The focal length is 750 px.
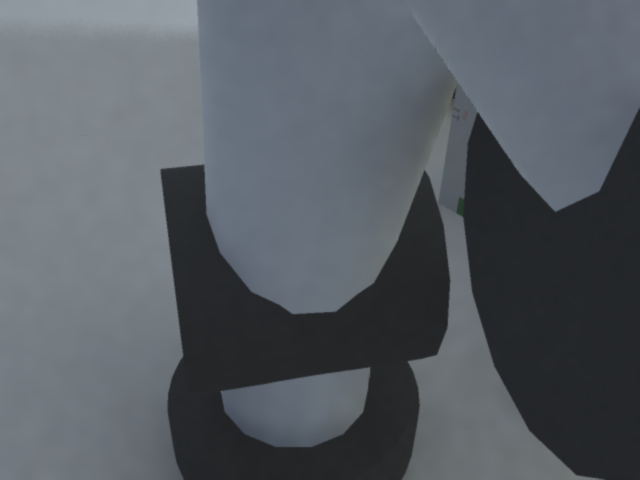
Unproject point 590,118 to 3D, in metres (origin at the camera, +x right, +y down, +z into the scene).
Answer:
(0.047, -0.021, 0.132)

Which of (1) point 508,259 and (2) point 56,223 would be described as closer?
(1) point 508,259

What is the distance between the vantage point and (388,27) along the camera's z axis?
15.9 cm

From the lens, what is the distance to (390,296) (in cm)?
28.4

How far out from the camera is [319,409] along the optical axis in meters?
0.33

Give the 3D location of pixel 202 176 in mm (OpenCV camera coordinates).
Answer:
(-46, -25, 292)

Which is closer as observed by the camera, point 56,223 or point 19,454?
point 19,454

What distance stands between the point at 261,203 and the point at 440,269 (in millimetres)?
93

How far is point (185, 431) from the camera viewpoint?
350 millimetres

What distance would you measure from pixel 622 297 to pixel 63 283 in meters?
0.40

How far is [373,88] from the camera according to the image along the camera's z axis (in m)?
0.17

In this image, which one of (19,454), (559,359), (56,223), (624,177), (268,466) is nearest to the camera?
(624,177)

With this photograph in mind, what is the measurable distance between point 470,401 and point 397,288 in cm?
15.6

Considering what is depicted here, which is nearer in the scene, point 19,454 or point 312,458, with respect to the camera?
point 312,458

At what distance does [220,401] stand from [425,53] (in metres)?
0.24

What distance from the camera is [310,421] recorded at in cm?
33.3

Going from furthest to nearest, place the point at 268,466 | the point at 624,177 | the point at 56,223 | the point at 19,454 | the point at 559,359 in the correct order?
the point at 56,223 > the point at 19,454 > the point at 268,466 > the point at 559,359 > the point at 624,177

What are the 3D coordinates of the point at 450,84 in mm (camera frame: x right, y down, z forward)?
(34, -41, 197)

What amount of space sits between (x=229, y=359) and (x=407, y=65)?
0.487 feet

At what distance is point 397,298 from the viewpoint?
28.5 cm

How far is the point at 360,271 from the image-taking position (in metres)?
0.26

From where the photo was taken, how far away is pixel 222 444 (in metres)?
0.34

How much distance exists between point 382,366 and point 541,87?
0.27 metres
